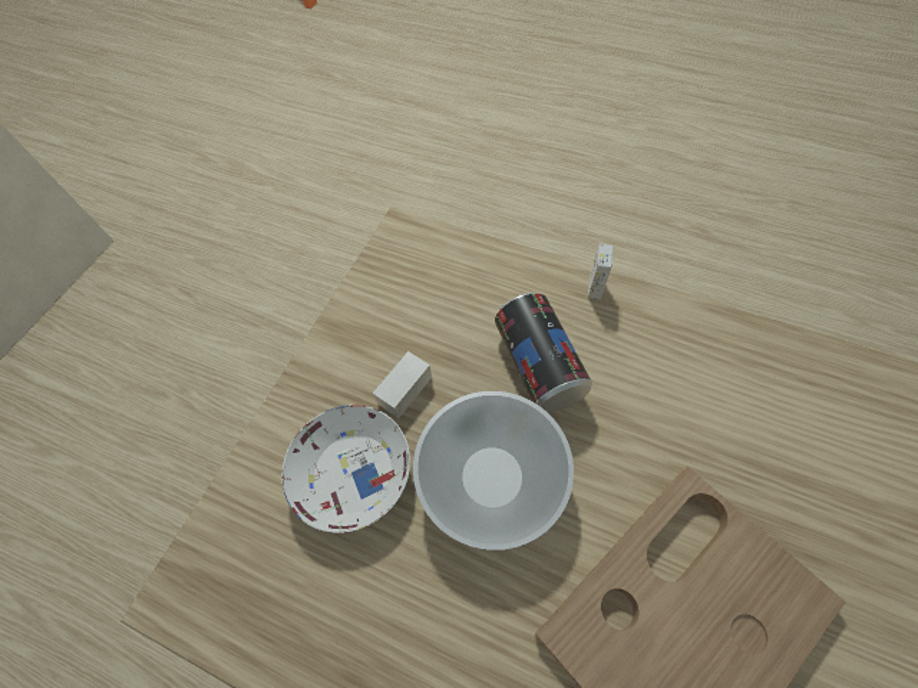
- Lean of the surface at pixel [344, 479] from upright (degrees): 90
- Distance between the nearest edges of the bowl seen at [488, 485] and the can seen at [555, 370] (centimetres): 0.8
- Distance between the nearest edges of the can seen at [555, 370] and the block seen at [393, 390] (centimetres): 8.8
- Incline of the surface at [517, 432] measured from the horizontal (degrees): 46
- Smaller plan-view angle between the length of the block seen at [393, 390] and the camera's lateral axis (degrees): 54
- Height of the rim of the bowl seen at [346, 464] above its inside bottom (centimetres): 3.0
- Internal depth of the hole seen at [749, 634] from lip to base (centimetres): 0.4
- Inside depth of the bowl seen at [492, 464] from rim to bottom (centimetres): 4.6
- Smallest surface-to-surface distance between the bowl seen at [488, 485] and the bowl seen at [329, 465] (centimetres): 1.4
